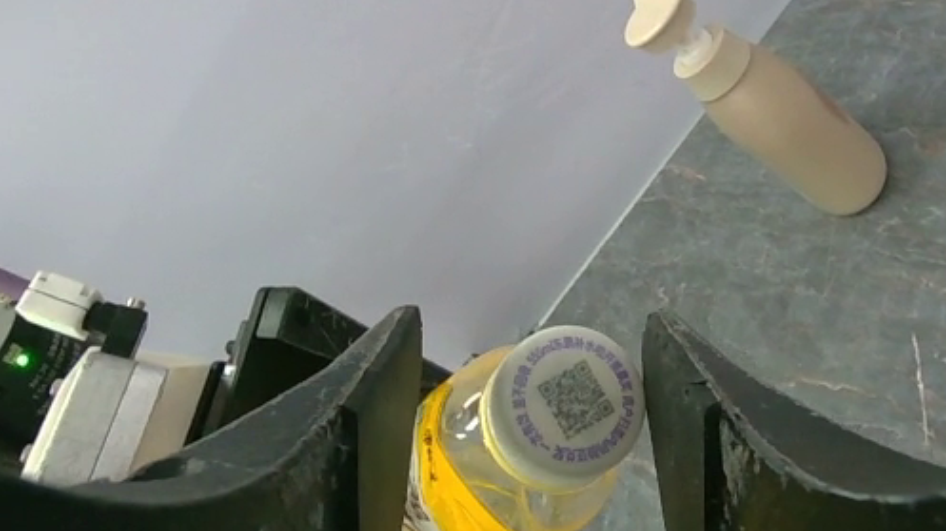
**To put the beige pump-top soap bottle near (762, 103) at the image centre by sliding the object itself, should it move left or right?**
left

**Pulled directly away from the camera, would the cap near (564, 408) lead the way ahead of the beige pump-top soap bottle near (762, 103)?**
no

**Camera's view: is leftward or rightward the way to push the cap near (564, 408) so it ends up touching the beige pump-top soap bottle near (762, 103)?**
rightward

